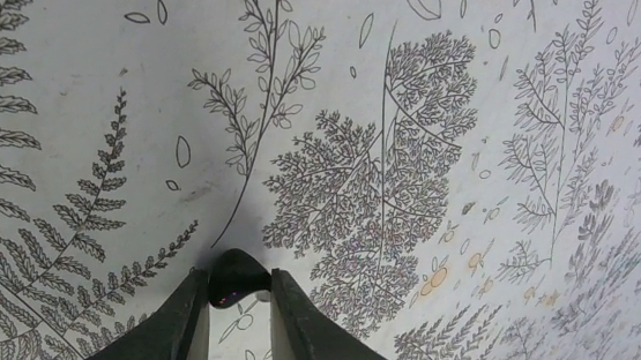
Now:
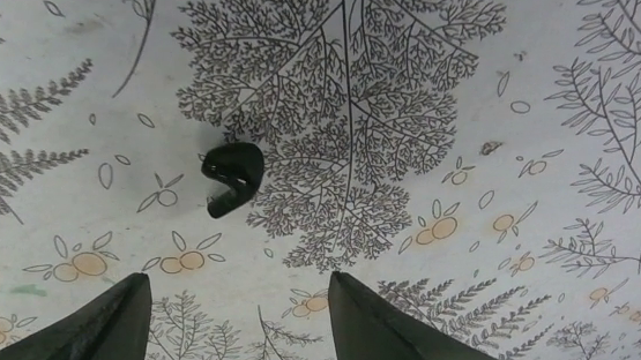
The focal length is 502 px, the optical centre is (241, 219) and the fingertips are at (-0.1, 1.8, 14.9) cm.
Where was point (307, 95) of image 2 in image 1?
[355, 204]
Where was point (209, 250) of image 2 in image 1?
[273, 357]
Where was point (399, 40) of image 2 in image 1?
[415, 148]
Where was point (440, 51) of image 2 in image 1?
[440, 149]
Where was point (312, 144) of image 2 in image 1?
[356, 241]
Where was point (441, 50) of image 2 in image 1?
[440, 148]
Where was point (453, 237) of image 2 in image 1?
[444, 282]
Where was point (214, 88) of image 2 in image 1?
[290, 217]
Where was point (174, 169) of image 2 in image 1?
[254, 294]
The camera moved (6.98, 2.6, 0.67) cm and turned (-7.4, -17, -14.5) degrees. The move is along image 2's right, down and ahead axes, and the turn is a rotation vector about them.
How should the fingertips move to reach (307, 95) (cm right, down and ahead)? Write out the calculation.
In image 1: (355, 204)
Lens distortion: small
Corrected for the turn = (355, 204) rotated by (7.4, 17, 14.5) degrees = (538, 187)
Disparity in x = 538 - 307 = 231 px
Pixels from centre = 538 - 241 = 297 px
Depth = (focal length × move right - pixels from centre × move ahead) / disparity = (502 × 6.98 - 297 × 0.67) / 231 = (3503.96 - 198.99) / 231 = 3304.97 / 231 = 14.3 cm
Right of the camera = (x - centre x) × depth / focal length = (307 - 241) × 14.3 / 502 = 1.9 cm
Down from the camera = (y - centre y) × depth / focal length = (95 - 219) × 14.3 / 502 = -3.5 cm
From the fingertips = (right, down, depth) - fingertips = (1.9, -3.5, 14.3) - (-0.1, 1.8, 14.9) = (2.0, -5.3, -0.6) cm
Between the fingers? no
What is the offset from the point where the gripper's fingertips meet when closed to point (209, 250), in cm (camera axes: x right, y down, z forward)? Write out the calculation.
In image 1: (273, 357)
Lens distortion: small
Corrected for the turn = (273, 357) rotated by (7.4, 17, 14.5) degrees = (396, 318)
Disparity in x = 396 - 209 = 187 px
Pixels from centre = 396 - 241 = 155 px
Depth = (focal length × move right - pixels from centre × move ahead) / disparity = (502 × 6.98 - 155 × 0.67) / 187 = (3503.96 - 103.85) / 187 = 3400.11 / 187 = 18.2 cm
Right of the camera = (x - centre x) × depth / focal length = (209 - 241) × 18.2 / 502 = -1.2 cm
Down from the camera = (y - centre y) × depth / focal length = (250 - 219) × 18.2 / 502 = 1.1 cm
From the fingertips = (right, down, depth) - fingertips = (-1.2, 1.1, 18.2) - (-0.1, 1.8, 14.9) = (-1.1, -0.7, 3.3) cm
Between the fingers? no
